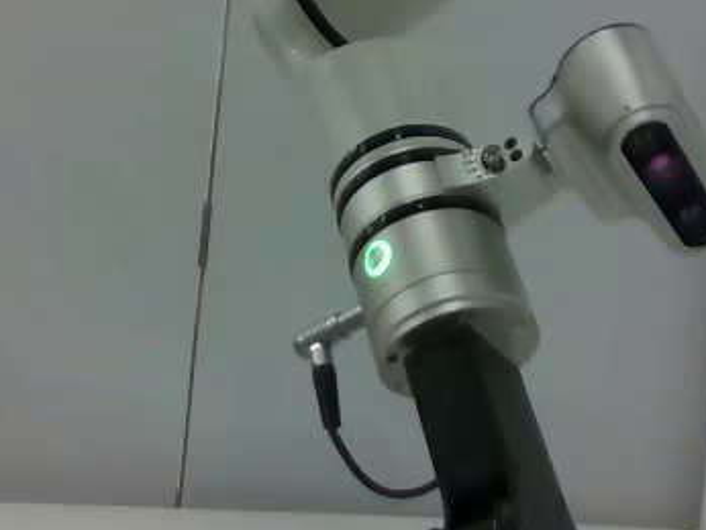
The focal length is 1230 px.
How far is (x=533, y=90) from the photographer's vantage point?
0.794m

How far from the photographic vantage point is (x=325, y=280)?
30.54 inches

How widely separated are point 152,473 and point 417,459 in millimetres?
170

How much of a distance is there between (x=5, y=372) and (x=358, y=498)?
0.775 ft

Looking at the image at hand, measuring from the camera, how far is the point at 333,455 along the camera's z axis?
788 mm

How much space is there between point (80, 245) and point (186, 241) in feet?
0.210

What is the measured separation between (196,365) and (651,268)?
30.6cm

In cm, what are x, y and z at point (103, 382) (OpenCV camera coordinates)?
(-15.4, 7.2, 75.4)

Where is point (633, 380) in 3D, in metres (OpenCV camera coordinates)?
(0.185, 0.076, 0.828)

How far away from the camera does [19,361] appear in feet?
2.438

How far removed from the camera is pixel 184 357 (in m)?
0.763

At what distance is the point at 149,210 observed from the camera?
0.750 m

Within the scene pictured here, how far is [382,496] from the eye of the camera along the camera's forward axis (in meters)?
0.797

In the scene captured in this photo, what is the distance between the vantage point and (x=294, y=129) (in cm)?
76.3

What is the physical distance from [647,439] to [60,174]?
420mm

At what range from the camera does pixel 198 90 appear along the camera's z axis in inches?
29.50

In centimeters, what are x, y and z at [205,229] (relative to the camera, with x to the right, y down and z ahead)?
(-9.1, -2.2, 75.8)

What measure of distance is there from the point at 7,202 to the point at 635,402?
0.425m
